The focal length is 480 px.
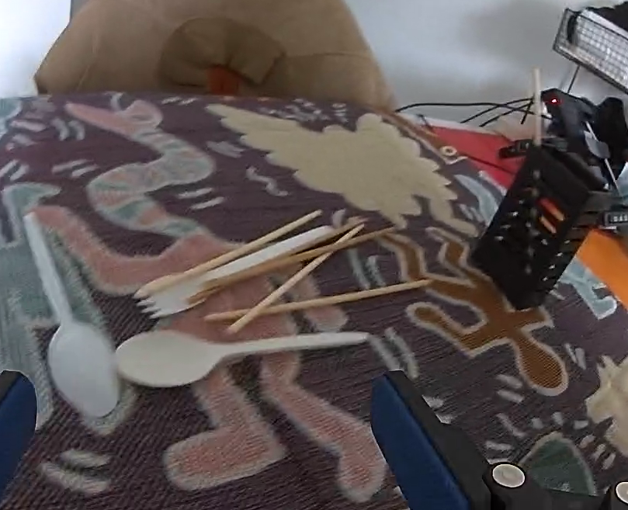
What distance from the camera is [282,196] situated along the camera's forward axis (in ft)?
1.331

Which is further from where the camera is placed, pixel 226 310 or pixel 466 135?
pixel 466 135

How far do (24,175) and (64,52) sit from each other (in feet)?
1.300

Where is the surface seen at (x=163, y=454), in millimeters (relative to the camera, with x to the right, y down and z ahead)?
(-65, 92, 197)

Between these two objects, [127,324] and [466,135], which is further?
[466,135]

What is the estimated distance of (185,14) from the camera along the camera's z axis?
2.182 feet

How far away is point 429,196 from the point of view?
49.6 centimetres

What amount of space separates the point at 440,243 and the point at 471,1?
962 mm

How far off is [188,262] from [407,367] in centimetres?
15.6

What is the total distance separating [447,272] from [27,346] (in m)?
0.316

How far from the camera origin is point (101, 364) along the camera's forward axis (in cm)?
21.6

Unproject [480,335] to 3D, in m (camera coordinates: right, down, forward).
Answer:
(0.126, 0.059, 0.341)

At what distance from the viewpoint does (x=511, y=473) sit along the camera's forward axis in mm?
78

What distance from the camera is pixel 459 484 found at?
0.249 feet

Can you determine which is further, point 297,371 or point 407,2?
point 407,2

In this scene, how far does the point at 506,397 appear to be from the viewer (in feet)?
0.982

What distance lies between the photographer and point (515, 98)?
1033mm
